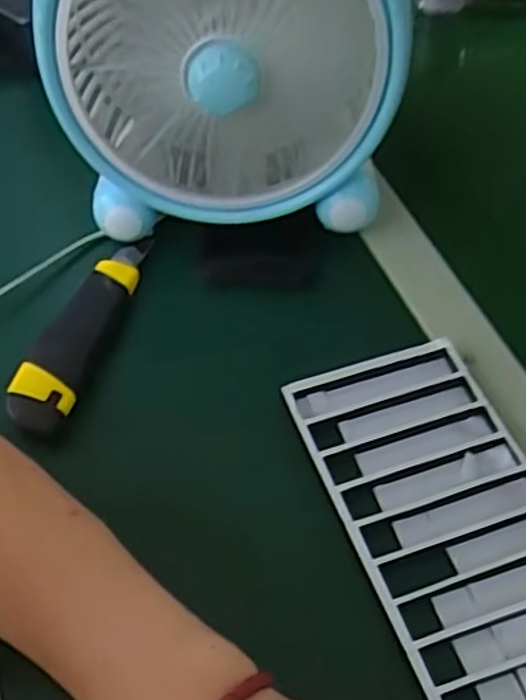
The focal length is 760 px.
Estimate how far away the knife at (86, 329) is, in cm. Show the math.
Opposite edges: (147, 241), (25, 435)
True size across the view ≈ 14.8 cm
Apparent size = √((147 - 25)² + (435 - 241)²) = 229 px
Distance from the camera = focal length · true size / apparent size = 760 · 14.8 / 229 = 49.1 cm
